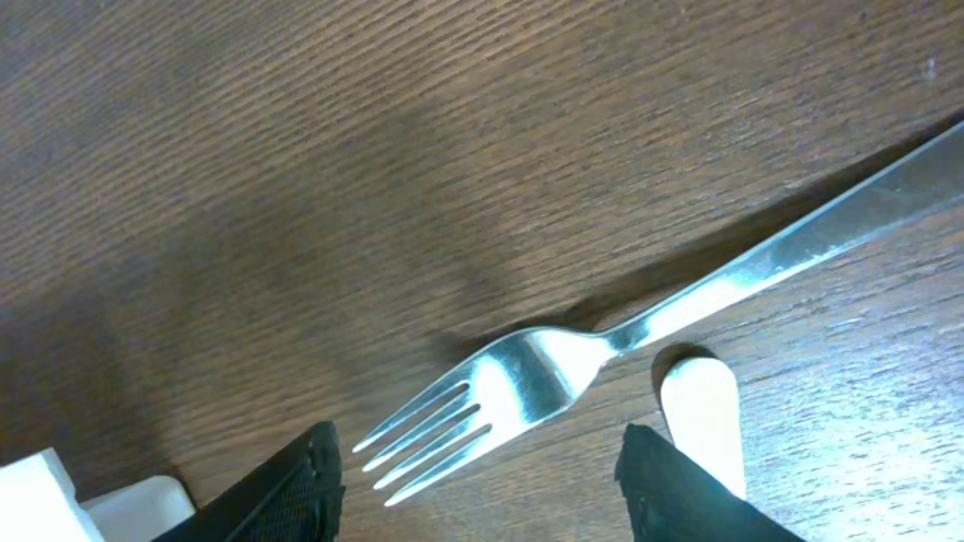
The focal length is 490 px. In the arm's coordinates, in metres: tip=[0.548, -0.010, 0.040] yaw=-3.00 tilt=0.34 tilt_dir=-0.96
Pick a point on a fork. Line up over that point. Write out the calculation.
Fork: pixel (520, 381)
Where the gripper would land: (501, 375)
Gap right in the image ≈ 0.005 m
Gap up in the image ≈ -0.001 m
Image right, in the arm's axes = (cos(yaw), sin(yaw)) = (cos(-3.00), sin(-3.00)) = (-0.990, -0.141)
Image up, in the arm's axes = (-sin(yaw), cos(yaw)) = (0.141, -0.990)
Move = gap right · image right + gap up · image up = 0.005 · (-0.990, -0.141) + (-0.001) · (0.141, -0.990) = (-0.005, 0.000) m
New position = tip + move = (0.548, -0.010) + (-0.005, 0.000) = (0.543, -0.010) m
Length of the move = √((-0.005)² + 0.000²) = 0.005 m
Lined up before the move (within 0.02 m)? 0.005 < 0.02, so yes
